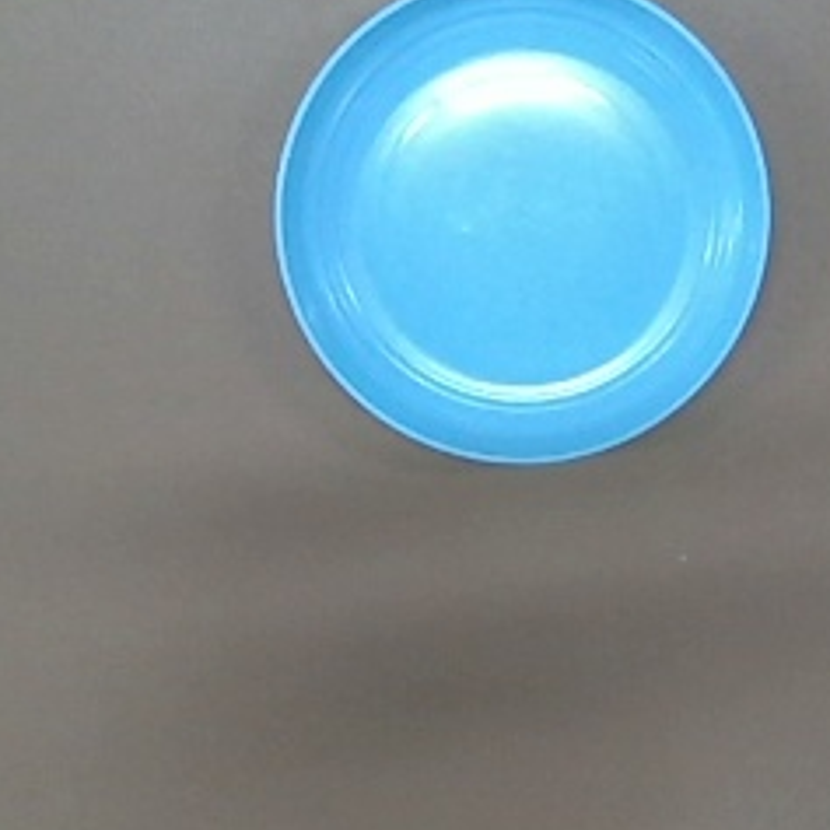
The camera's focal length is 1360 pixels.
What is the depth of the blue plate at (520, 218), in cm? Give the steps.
Real size ≈ 19.9 cm
Edge pixels: (274, 217), (772, 217)
Apparent size = 772 - 274 = 498 px
Distance = focal length · real size / apparent size = 1360 · 19.9 / 498 = 54.3 cm
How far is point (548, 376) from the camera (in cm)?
57.2
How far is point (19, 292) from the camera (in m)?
0.570
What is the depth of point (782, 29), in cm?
55.1
